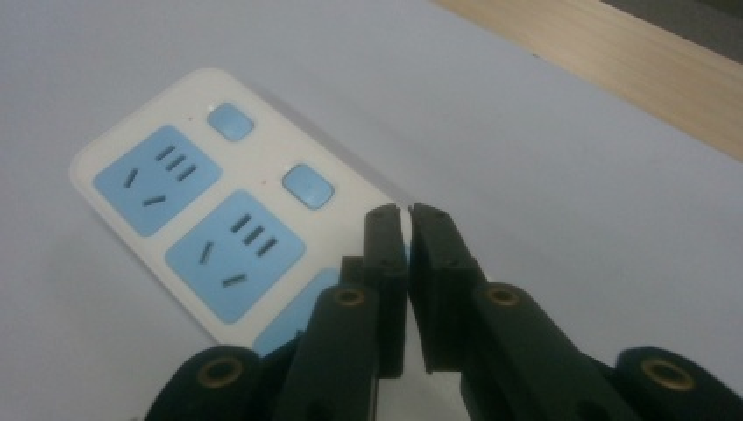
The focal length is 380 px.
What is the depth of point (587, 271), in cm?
15.3
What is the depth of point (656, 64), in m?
0.227
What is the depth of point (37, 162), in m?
0.166
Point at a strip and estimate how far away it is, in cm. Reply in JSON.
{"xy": [211, 218], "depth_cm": 12.7}
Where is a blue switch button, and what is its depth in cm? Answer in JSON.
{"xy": [309, 185], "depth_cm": 13.3}
